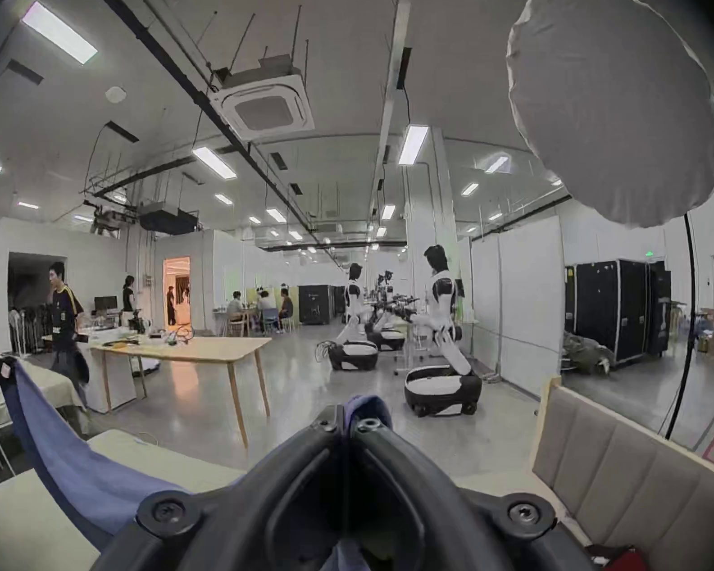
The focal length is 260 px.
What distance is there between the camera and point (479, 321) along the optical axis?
331.0 centimetres

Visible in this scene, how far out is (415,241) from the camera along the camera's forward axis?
560.6cm

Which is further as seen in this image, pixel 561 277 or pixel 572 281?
pixel 572 281

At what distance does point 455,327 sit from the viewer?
2.219 metres

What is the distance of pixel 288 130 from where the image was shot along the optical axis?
2.834 metres

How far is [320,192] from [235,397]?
7714 millimetres

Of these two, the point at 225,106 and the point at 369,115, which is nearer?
the point at 225,106

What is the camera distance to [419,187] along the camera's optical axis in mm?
5608

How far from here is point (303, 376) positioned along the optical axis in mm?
3348

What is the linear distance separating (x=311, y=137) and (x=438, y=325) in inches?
228.02

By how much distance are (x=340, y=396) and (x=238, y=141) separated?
403.0cm

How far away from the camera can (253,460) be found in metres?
1.405

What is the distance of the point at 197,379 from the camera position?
2.974 metres

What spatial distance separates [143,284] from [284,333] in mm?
4586

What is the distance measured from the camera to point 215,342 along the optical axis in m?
1.948

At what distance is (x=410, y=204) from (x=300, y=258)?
3.843 meters

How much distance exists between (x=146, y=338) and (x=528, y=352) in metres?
3.762

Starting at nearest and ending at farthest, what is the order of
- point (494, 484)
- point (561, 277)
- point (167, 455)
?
point (494, 484) < point (167, 455) < point (561, 277)

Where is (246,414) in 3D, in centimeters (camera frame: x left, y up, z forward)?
(108.3, -124.9, 213.4)

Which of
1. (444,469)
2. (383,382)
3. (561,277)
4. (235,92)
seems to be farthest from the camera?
(383,382)

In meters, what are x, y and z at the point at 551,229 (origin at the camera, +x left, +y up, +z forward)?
(-1.762, 0.530, 1.867)

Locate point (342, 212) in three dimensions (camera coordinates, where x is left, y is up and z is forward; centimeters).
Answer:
(46.2, 239.4, 818.9)

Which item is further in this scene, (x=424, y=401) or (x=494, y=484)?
(x=424, y=401)
